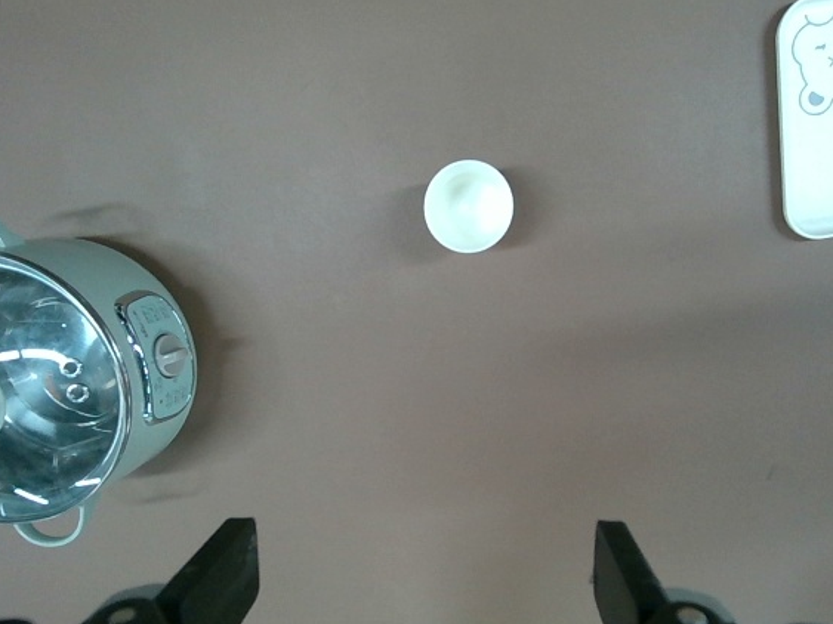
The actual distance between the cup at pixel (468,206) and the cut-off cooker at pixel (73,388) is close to 41.9 centimetres.
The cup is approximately 7.9 centimetres in width.
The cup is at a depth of 52.4 centimetres.
